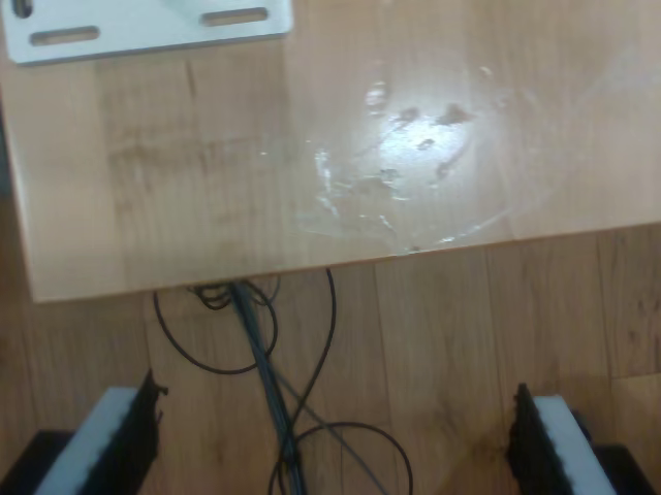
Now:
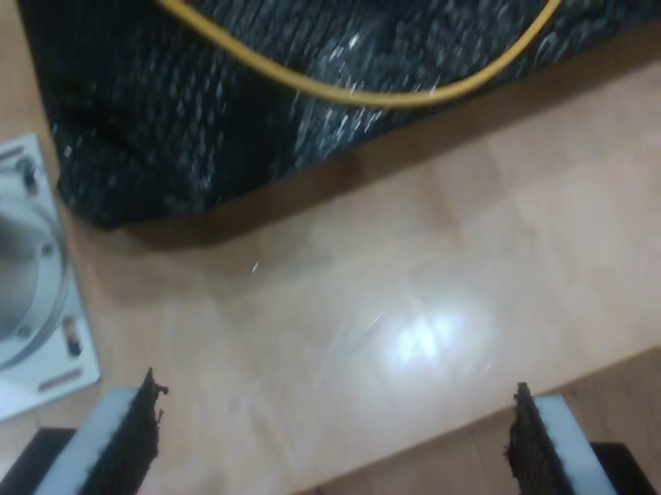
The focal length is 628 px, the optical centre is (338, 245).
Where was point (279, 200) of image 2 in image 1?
out of view
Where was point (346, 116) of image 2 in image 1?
out of view
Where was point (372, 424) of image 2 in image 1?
[629, 177]
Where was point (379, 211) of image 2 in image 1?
out of view
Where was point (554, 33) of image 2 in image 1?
out of view
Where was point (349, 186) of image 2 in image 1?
out of view
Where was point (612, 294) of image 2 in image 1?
out of view
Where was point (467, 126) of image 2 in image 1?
out of view
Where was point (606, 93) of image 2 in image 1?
out of view
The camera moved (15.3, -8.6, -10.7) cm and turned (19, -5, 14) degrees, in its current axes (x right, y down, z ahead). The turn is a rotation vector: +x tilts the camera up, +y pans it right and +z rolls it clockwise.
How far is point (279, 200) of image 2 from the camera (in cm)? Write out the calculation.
In image 1: out of view, so can't triangulate
Estimated depth ≈ 44.3 cm
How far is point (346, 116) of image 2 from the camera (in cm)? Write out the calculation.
In image 1: out of view, so can't triangulate
Estimated depth ≈ 37.0 cm
